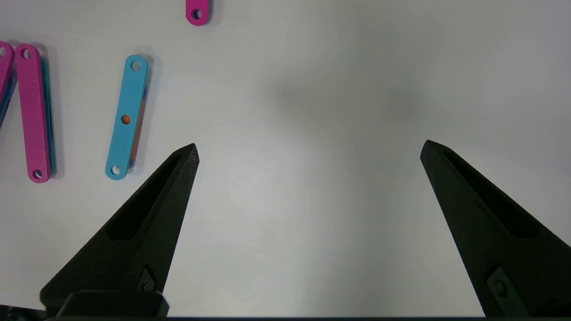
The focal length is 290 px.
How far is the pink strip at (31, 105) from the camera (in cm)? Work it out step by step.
Actual size ~ 12.8 cm
Endpoints: (26, 44), (39, 182)
Size in the image = sqrt((39 - 26)**2 + (182 - 44)**2) = 139 px
Depth = focal length * actual size / size in the image = 290 * 12.8 / 139 = 26.7 cm
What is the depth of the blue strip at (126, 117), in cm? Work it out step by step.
Actual size ~ 11.9 cm
Endpoints: (115, 179), (139, 55)
Size in the image = sqrt((139 - 115)**2 + (179 - 55)**2) = 126 px
Depth = focal length * actual size / size in the image = 290 * 11.9 / 126 = 27.4 cm
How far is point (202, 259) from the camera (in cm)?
30.6
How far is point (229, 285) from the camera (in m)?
0.31
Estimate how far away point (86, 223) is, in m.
0.30
